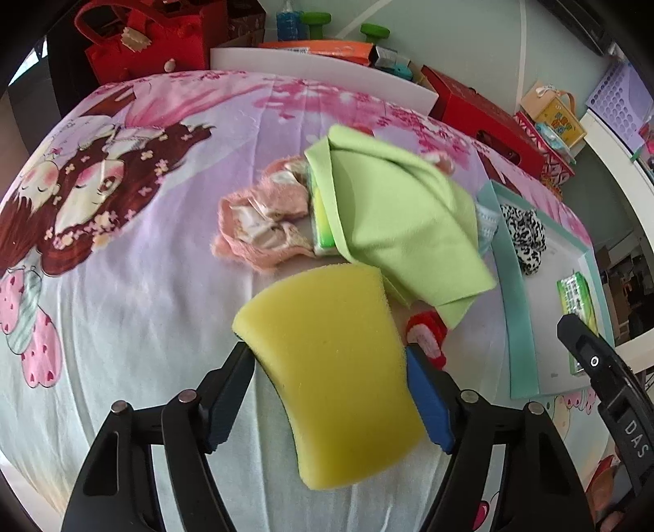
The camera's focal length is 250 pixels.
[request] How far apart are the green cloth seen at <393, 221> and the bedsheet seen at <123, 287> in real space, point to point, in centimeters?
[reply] 16.4 cm
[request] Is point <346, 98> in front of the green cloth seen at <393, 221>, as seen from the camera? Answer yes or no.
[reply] no
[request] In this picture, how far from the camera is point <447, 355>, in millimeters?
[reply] 150 mm
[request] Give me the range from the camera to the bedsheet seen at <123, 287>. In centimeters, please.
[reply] 11.9 cm
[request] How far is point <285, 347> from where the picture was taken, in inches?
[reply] 3.8 in
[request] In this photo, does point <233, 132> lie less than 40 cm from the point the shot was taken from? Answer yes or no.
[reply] yes
